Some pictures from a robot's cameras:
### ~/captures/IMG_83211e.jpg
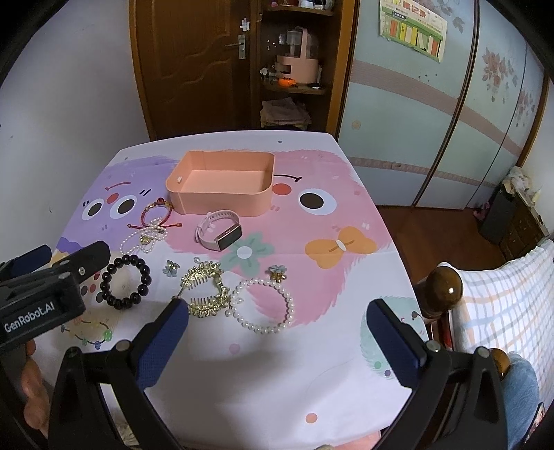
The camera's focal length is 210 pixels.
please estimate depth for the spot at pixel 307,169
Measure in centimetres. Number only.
42.2

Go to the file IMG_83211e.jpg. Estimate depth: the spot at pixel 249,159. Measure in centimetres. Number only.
38.4

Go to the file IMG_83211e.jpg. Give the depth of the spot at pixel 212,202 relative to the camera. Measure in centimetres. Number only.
30.6

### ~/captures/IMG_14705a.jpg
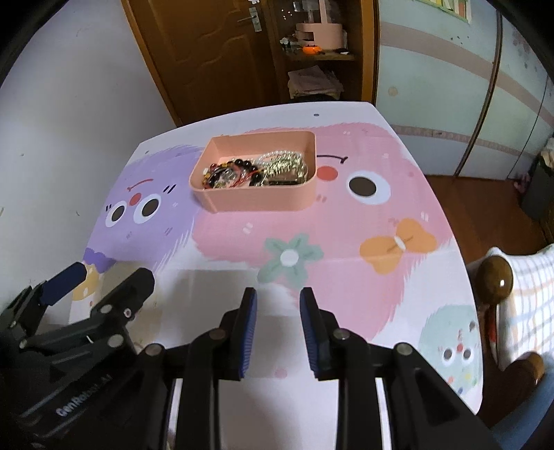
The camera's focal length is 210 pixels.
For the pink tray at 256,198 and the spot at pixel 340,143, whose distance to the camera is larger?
spot at pixel 340,143

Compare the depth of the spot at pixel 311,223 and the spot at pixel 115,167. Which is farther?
spot at pixel 115,167

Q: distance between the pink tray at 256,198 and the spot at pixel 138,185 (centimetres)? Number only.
30.6

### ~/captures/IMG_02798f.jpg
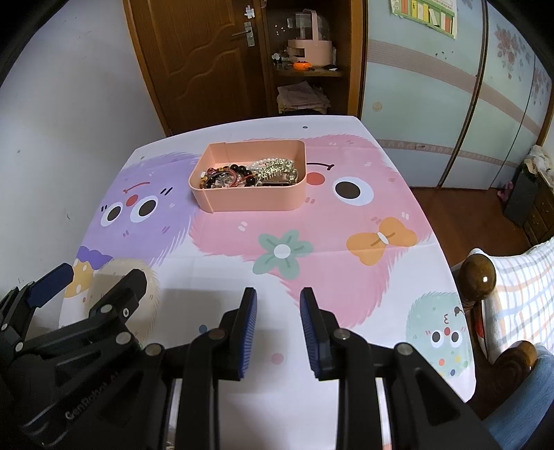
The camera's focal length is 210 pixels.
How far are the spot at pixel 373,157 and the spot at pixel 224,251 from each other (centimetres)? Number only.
33.3

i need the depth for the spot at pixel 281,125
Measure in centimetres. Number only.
46.4

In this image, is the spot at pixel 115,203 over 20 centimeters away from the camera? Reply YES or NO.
YES.

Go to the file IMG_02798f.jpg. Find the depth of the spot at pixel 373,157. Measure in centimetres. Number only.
37.4

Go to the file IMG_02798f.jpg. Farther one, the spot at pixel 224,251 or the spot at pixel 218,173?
spot at pixel 218,173

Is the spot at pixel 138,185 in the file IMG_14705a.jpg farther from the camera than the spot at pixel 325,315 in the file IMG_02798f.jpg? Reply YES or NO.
YES.

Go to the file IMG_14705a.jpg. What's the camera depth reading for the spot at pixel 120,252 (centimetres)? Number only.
29.2

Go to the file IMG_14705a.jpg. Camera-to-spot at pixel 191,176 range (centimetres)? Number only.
27.7

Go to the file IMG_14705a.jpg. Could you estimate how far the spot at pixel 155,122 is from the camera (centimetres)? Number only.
115.2

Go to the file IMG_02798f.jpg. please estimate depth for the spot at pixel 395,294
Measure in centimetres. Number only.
21.9

